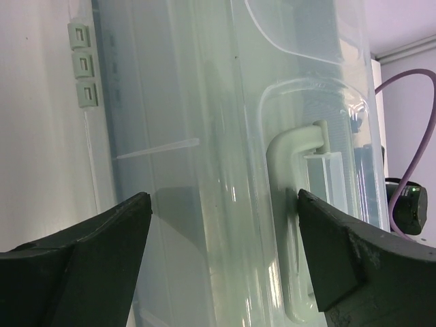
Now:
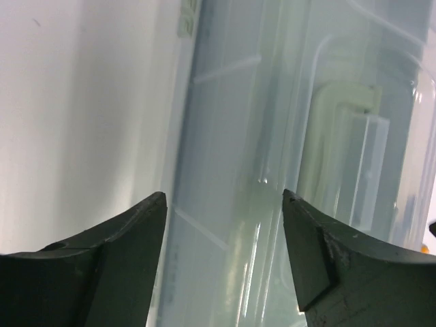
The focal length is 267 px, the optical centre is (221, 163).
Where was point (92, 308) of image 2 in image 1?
on the gripper
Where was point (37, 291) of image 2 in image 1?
on the gripper
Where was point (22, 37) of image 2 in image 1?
out of view
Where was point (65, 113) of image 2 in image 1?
out of view
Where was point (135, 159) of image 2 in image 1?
hidden
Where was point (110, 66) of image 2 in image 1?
[11, 141]
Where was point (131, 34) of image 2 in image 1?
[30, 97]
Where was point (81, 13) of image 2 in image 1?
out of view
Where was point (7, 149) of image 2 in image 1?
out of view
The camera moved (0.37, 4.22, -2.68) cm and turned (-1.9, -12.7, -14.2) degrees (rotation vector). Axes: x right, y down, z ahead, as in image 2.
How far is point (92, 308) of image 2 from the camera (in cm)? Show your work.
Same point in image 1: it moves with the camera, so can't triangulate
Depth ≈ 7.0 cm
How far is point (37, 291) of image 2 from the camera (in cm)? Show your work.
Same point in image 1: it moves with the camera, so can't triangulate
Depth ≈ 5.3 cm
